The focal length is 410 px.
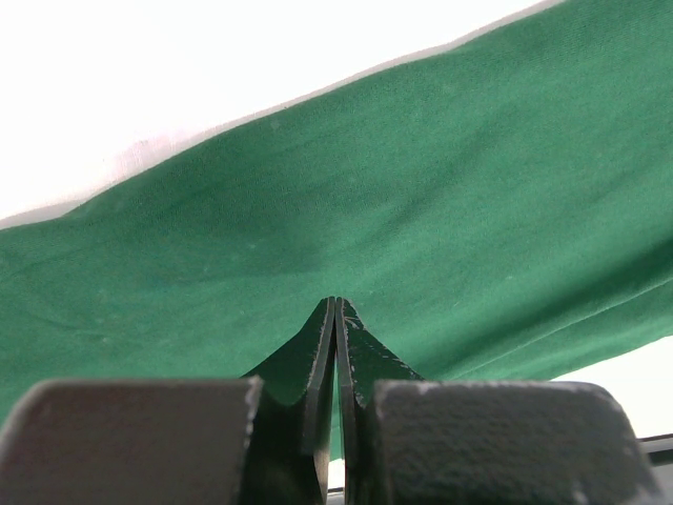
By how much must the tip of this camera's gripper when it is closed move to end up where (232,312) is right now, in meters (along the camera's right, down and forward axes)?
(-0.041, 0.005, 0.017)

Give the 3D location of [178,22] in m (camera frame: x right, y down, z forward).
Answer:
(-0.047, -0.069, 0.119)

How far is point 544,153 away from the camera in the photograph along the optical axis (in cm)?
15.7

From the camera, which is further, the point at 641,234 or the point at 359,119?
the point at 641,234

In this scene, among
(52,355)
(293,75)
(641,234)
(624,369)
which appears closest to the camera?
(293,75)

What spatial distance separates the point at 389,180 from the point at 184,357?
0.112 metres

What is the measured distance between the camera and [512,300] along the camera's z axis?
0.193m

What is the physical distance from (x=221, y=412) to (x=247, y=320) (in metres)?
0.141

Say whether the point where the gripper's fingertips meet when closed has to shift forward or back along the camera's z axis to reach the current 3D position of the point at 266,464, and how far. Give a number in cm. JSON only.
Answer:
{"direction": "back", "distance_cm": 11.1}

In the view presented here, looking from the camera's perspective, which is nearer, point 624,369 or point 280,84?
point 280,84

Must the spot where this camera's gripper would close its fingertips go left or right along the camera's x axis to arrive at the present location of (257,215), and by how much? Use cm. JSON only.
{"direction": "left", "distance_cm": 2.8}

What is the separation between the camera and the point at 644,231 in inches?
7.34

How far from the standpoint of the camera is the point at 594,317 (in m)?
0.210

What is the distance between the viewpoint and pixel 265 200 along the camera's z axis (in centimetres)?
14.6

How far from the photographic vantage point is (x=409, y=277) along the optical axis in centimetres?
17.5

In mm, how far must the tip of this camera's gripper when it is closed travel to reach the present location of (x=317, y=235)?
28

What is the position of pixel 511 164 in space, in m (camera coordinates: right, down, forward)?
(0.066, -0.036, 0.157)

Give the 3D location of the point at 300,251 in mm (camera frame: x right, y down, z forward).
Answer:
(-15, -3, 159)

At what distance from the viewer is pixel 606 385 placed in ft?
0.831

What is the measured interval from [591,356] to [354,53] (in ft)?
0.666

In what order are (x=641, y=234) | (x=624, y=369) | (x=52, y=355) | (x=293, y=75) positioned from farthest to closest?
(x=624, y=369)
(x=641, y=234)
(x=52, y=355)
(x=293, y=75)

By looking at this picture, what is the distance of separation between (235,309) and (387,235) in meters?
0.068

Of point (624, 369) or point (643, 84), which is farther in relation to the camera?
point (624, 369)

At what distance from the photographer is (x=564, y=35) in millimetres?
133

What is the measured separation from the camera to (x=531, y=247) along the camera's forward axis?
179 millimetres

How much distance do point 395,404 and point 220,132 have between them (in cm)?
12.4
